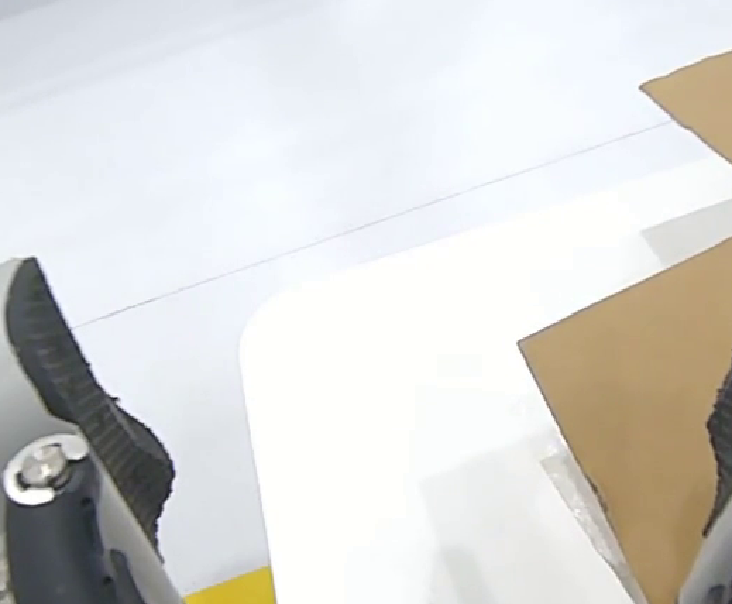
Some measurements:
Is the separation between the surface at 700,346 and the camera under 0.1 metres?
no
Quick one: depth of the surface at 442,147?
1.47 metres
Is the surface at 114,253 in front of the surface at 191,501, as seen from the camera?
no
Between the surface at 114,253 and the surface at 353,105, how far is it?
0.64 metres
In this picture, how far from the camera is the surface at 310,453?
0.42 metres
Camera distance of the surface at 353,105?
1.62 metres
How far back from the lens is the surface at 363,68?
1.70 metres
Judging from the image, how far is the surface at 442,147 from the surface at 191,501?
0.88 metres
